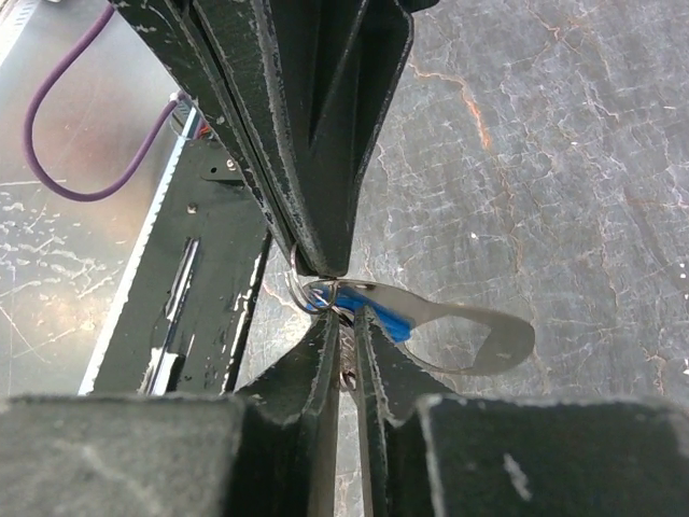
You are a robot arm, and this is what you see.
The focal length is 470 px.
Is the spot at pixel (370, 361) nearer to the camera than the spot at pixel (688, 338), or the other way round?
Options: the spot at pixel (688, 338) | the spot at pixel (370, 361)
Answer: the spot at pixel (370, 361)
Find out if the spot at pixel (66, 39) is farther than 16 inches from the camera
Options: No | Yes
Answer: Yes
How much is the distance from the spot at pixel (66, 39) to the spot at pixel (66, 177)?
Options: 9.8 inches | 21.0 inches
Answer: 9.8 inches
What's the range from the camera to the spot at pixel (66, 177)?
Options: 19.3 inches | 11.1 inches
Answer: 19.3 inches
how far away is the spot at pixel (148, 367) from the camera in this shot
Options: 19.9 inches | 14.2 inches | 7.2 inches | 10.1 inches
Answer: 14.2 inches
How far into the scene is the spot at pixel (351, 465), counting from the camera?
Options: 20.3 inches | 6.6 inches | 11.5 inches
Answer: 11.5 inches
How far is the spot at pixel (148, 367) to the spot at pixel (351, 465)?
Options: 7.0 inches | 3.3 inches
Answer: 7.0 inches
